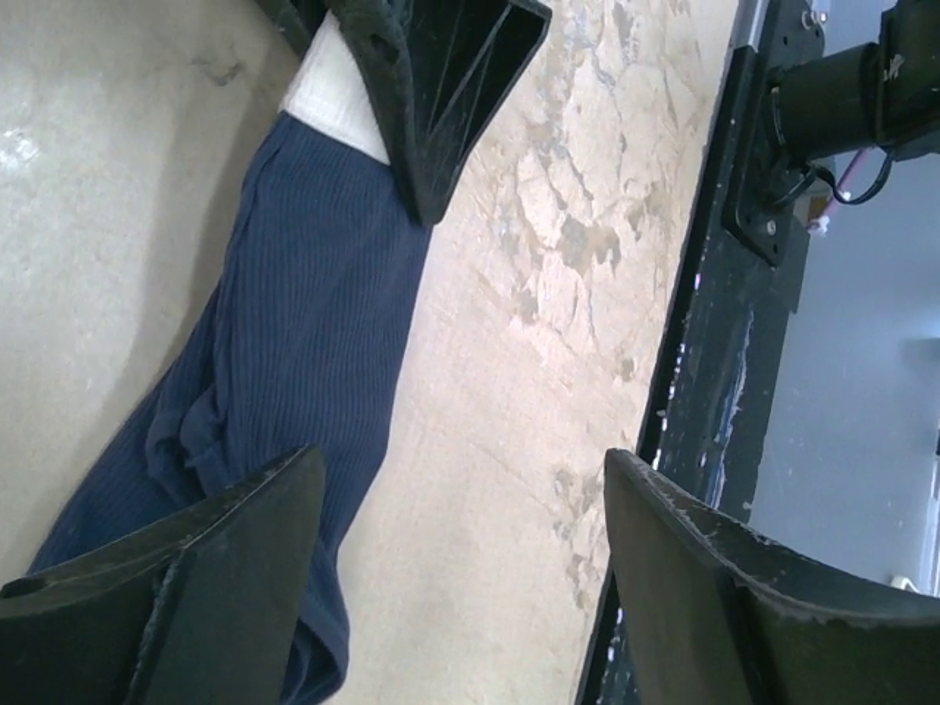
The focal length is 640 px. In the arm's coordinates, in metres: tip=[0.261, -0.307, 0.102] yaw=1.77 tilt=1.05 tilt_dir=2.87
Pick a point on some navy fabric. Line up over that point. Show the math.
Navy fabric: pixel (279, 382)
Spot straight below the gripper: (334, 438)
Gap right in the picture ≈ -0.018 m
Gap up in the picture ≈ 0.018 m
Picture right, in the arm's axes = (cos(yaw), sin(yaw)) = (cos(1.77), sin(1.77)) = (-0.198, 0.980)
Picture up, in the arm's axes = (-sin(yaw), cos(yaw)) = (-0.980, -0.198)
Move = gap right · picture right + gap up · picture up = -0.018 · (-0.198, 0.980) + 0.018 · (-0.980, -0.198) = (-0.014, -0.021) m
Goal = tip + move = (0.261, -0.307) + (-0.014, -0.021) = (0.247, -0.328) m
Length of the move = √((-0.014)² + (-0.021)²) = 0.025 m
Lined up to begin with (within 0.02 m)? 0.025 ≥ 0.02, so no
